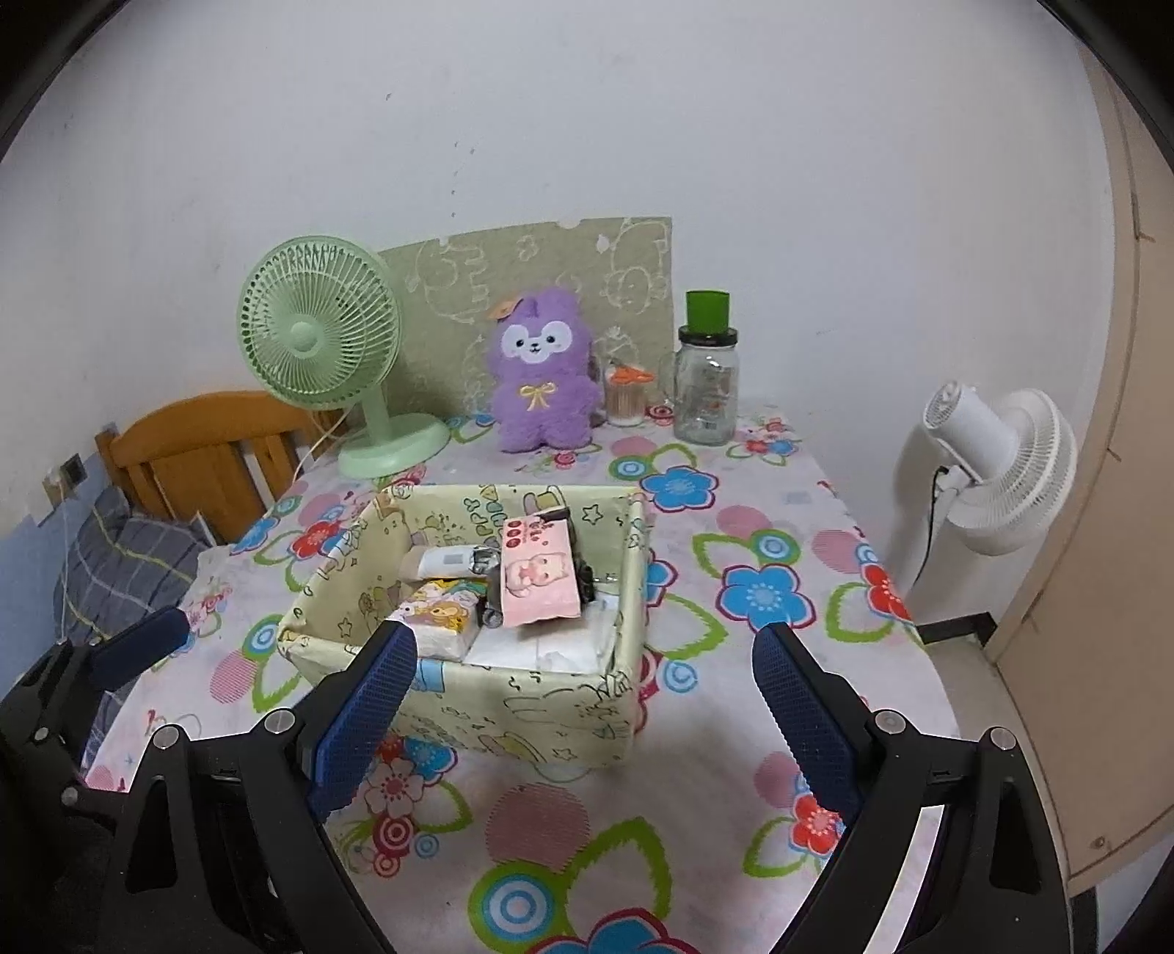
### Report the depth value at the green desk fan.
Around 0.388 m

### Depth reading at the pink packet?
Around 0.225 m

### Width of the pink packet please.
Around 0.039 m

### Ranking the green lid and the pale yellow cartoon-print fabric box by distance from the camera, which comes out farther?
The green lid

